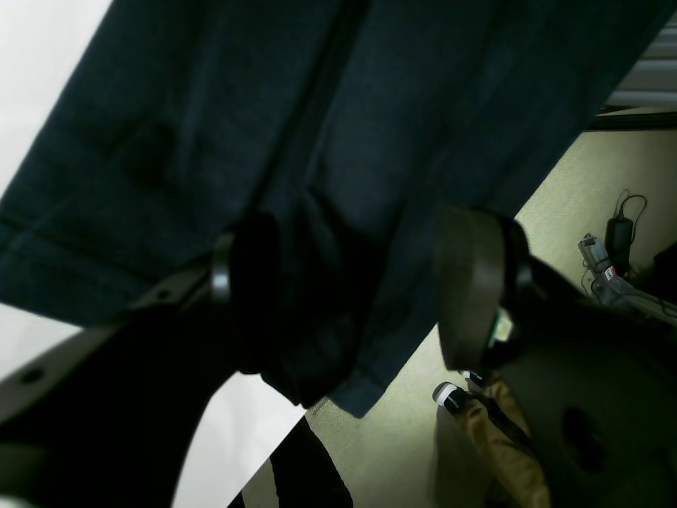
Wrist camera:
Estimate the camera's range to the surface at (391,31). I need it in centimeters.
17 centimeters.
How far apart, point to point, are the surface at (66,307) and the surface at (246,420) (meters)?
0.11 meters.
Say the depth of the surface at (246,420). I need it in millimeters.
214 millimeters.
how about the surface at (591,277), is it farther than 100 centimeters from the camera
Yes.
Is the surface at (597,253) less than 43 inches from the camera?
No.
